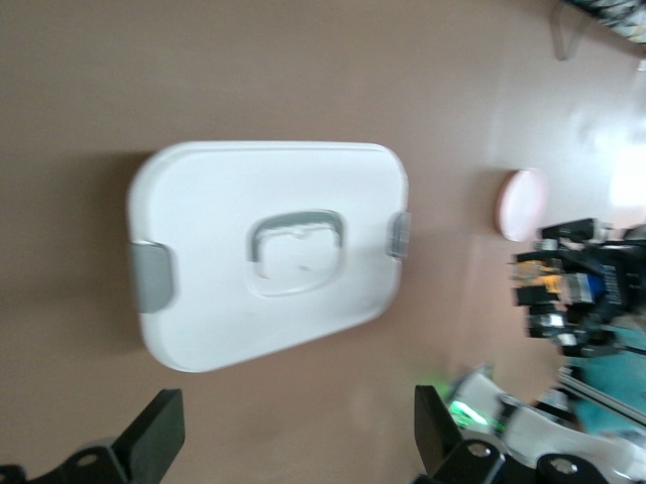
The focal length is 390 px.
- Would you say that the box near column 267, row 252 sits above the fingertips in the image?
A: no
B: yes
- B
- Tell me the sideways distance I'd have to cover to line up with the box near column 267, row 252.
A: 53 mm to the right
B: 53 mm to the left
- B
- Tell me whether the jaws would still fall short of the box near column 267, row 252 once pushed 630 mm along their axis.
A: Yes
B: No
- B
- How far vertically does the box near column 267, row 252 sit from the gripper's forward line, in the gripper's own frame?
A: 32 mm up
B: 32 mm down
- A
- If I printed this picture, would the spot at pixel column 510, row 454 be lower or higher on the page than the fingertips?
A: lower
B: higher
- A
